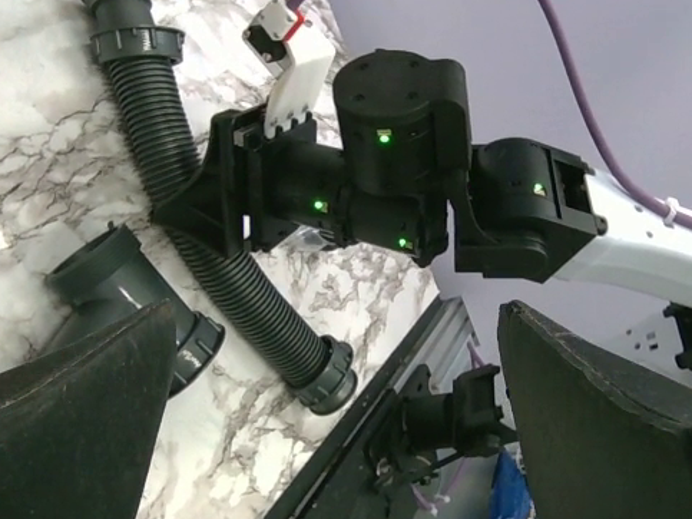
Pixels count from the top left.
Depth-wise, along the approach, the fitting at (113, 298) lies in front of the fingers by 10.8 cm.
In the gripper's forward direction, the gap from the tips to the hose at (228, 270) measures 18.4 cm.
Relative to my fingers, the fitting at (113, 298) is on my left.
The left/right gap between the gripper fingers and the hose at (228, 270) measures 9.7 cm to the left.
